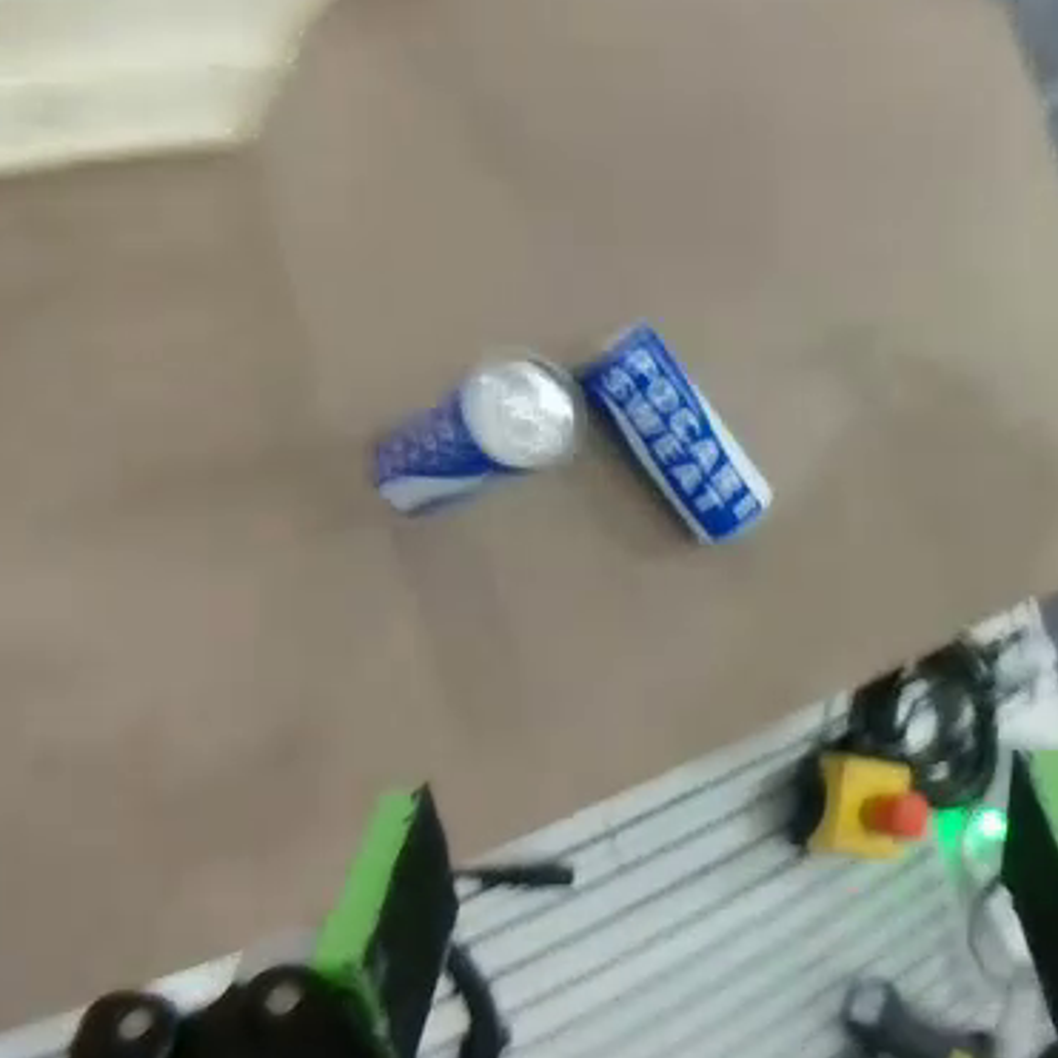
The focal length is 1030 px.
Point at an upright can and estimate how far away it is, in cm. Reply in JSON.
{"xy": [480, 426], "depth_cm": 41.9}
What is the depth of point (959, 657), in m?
0.909
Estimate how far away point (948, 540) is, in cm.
75.7
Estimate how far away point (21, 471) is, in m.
0.423
